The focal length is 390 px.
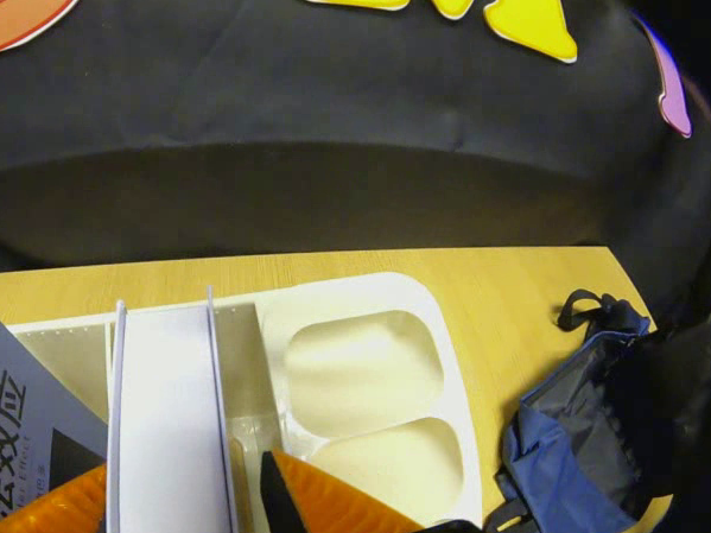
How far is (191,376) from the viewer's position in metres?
0.107

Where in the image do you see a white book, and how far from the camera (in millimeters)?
(175,484), 77 millimeters

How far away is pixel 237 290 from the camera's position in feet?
1.408

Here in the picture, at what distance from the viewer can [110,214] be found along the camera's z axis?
1.187 ft

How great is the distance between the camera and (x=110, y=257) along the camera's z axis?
0.406 metres

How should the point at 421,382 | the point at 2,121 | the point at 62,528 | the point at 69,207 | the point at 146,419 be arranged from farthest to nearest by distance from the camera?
the point at 69,207, the point at 2,121, the point at 421,382, the point at 146,419, the point at 62,528

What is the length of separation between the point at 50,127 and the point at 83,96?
5.4 cm

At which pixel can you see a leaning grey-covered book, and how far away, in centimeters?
[7, 426], 7.8 centimeters

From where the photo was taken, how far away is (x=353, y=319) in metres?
0.209

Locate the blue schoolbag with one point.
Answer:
[565, 450]

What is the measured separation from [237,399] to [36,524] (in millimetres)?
225

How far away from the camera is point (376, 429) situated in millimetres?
179

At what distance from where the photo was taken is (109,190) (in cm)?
34.0

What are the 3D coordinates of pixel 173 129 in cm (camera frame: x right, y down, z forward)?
(-16.5, -16.0, 32.1)

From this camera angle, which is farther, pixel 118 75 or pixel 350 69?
pixel 350 69

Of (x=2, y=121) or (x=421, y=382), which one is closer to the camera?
(x=421, y=382)

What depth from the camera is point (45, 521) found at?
0.052m

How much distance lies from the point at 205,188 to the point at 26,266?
299 mm

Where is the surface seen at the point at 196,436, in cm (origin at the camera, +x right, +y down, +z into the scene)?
(-4.2, 5.6, 9.0)

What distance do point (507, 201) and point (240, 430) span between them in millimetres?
463

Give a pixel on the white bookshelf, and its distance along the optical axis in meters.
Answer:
(376, 287), 0.219 meters
